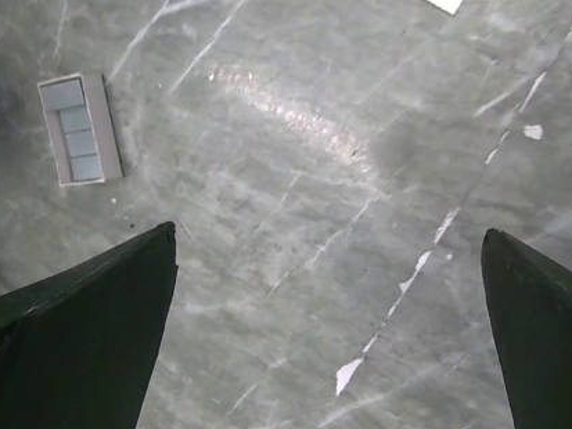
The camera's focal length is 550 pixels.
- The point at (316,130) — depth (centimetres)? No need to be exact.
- Depth: 24 centimetres.
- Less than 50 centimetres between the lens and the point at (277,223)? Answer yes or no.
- Yes
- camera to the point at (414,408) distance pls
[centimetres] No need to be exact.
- Estimated at 25 centimetres.
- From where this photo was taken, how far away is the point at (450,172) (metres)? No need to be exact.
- The camera is 0.21 metres from the point at (450,172).
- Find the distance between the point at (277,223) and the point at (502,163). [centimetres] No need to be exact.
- That's roughly 10 centimetres.
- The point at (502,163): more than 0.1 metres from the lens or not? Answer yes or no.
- Yes
